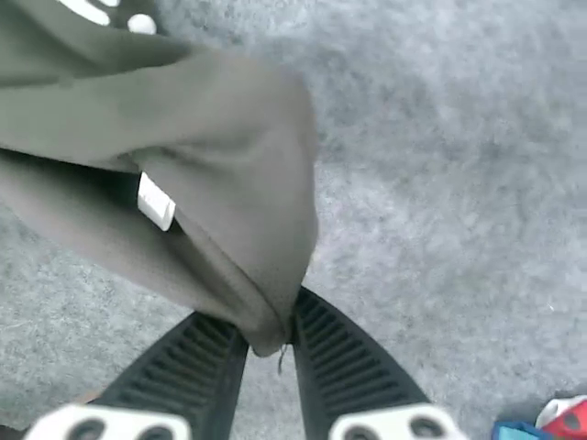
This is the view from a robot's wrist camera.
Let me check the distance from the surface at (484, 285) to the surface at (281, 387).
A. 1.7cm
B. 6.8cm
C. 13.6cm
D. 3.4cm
C. 13.6cm
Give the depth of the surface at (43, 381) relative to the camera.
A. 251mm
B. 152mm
A. 251mm
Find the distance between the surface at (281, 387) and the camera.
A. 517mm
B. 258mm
B. 258mm
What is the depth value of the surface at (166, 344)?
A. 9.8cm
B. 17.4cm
A. 9.8cm
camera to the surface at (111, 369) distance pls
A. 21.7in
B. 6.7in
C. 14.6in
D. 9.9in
D. 9.9in
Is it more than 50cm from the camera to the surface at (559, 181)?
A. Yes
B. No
B. No
